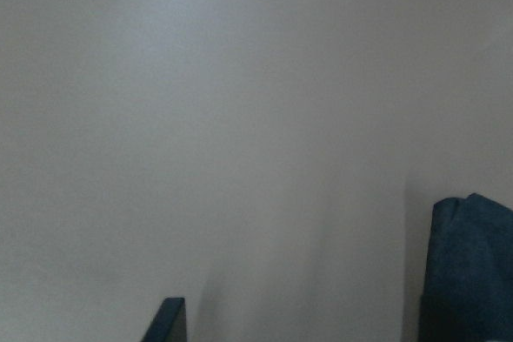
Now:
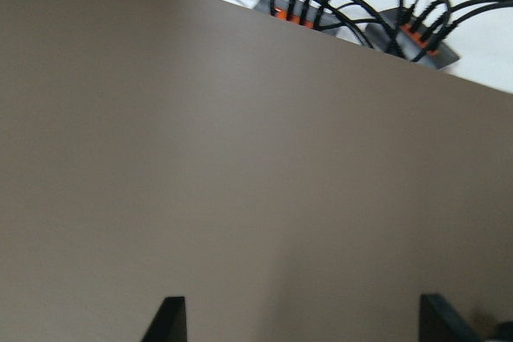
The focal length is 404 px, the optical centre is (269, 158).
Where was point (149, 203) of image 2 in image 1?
[333, 127]
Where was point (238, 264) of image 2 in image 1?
[430, 158]
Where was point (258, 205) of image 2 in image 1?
[419, 103]
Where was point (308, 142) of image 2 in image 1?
[429, 37]
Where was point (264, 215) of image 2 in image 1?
[428, 110]
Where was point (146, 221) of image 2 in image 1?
[339, 143]
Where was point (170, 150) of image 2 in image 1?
[326, 78]
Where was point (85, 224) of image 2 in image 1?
[294, 161]
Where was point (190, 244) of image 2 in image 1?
[384, 152]
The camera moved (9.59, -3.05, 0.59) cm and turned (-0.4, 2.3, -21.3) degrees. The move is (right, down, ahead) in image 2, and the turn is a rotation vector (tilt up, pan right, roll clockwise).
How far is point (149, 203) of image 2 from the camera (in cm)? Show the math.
Same point in image 1: (333, 127)
Lens distortion: small
With the camera's turn undone = (333, 127) rotated by (0.4, -2.3, 21.3) degrees = (324, 147)
Disparity in x = 324 - 149 = 175 px
Pixels from centre = 324 - 269 = 55 px
Depth = (focal length * move right - pixels from centre * move ahead) / disparity = (404 * 9.59 - 55 * 0.59) / 175 = (3874.36 - 32.45) / 175 = 3841.91 / 175 = 22.0 cm
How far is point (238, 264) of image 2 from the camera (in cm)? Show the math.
Same point in image 1: (430, 158)
Lens distortion: small
With the camera's turn undone = (430, 158) rotated by (0.4, -2.3, 21.3) degrees = (402, 210)
Disparity in x = 402 - 238 = 164 px
Pixels from centre = 402 - 269 = 133 px
Depth = (focal length * move right - pixels from centre * move ahead) / disparity = (404 * 9.59 - 133 * 0.59) / 164 = (3874.36 - 78.47) / 164 = 3795.89 / 164 = 23.1 cm
